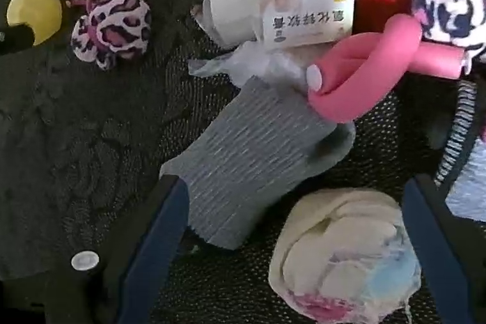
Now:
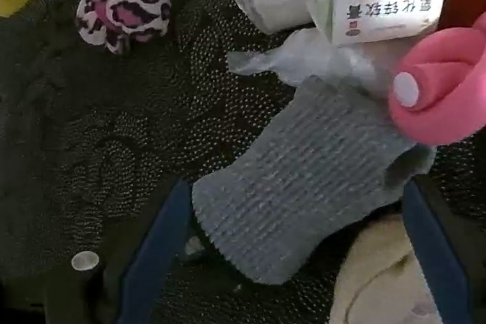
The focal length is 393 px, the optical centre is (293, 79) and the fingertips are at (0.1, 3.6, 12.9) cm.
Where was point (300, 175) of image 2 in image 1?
[239, 150]
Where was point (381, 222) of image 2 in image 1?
[311, 193]
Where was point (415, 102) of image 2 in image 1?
[320, 88]
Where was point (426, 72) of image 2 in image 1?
[326, 64]
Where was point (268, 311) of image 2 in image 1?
[225, 280]
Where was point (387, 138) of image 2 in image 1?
[309, 121]
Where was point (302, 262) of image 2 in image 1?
[247, 230]
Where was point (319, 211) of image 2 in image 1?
[254, 180]
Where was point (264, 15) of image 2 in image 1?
[222, 34]
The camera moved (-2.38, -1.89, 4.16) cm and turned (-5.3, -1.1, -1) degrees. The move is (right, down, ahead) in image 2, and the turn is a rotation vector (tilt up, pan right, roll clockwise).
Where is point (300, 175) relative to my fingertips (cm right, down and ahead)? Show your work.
Same point in image 1: (239, 150)
Lens distortion: small
Without the rotation = (239, 150) rotated by (5.3, 1.1, 1) degrees = (246, 112)
Disparity in y = 112 - 175 = -63 px
Pixels from centre = 112 - 79 = 33 px
Depth = (focal length * move down - pixels from centre * move ahead) / disparity = (393 * (-1.89) - 33 * 4.16) / (-63) = (-742.77 - 137.28) / (-63) = -880.05 / (-63) = 14.0 cm
Right of the camera = (x - centre x) * depth / focal length = (300 - 293) * 14.0 / 393 = 0.2 cm
Down from the camera = (y - centre y) * depth / focal length = (175 - 79) * 14.0 / 393 = 3.4 cm
Offset = (right, down, depth) - fingertips = (0.2, 3.4, 14.0) - (0.1, 3.6, 12.9) = (0.1, -0.2, 1.1) cm
Between the fingers? maybe
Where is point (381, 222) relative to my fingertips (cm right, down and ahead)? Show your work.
Same point in image 1: (311, 193)
Lens distortion: too large to triangulate
Depth by eye: about 14.6 cm
Right of the camera: about 3.5 cm
Down from the camera: about 5.7 cm
Offset = (right, down, depth) - fingertips = (3.5, 5.7, 14.6) - (0.1, 3.6, 12.9) = (3.4, 2.1, 1.7) cm
Between the fingers? no
